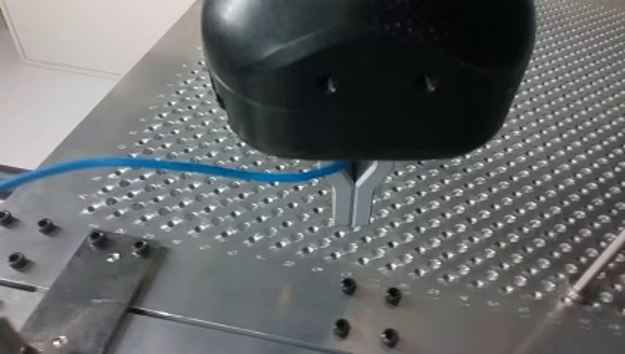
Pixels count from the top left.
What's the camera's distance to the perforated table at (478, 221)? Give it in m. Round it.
0.35 meters
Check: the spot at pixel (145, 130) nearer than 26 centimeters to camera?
no
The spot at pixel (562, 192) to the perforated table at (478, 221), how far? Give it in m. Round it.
0.09 meters
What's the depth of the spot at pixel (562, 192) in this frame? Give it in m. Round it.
0.39 meters
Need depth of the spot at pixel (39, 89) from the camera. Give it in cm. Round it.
157 centimeters
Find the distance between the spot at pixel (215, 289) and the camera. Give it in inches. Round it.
11 inches
